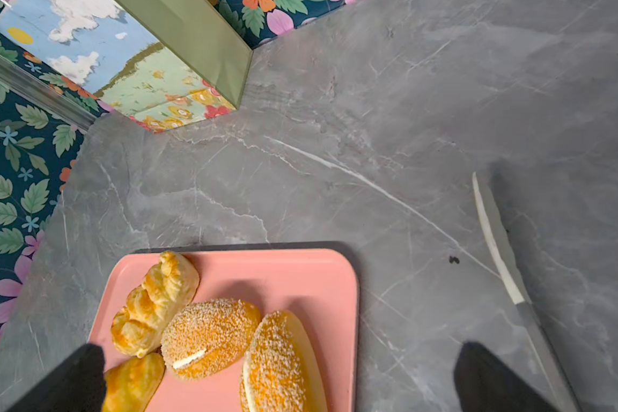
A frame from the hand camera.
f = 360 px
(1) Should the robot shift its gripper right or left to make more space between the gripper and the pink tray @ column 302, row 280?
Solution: left
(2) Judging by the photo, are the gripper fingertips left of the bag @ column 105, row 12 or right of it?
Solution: right
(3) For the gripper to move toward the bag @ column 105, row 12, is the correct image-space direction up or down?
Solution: up
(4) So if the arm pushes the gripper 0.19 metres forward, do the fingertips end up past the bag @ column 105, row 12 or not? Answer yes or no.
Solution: no
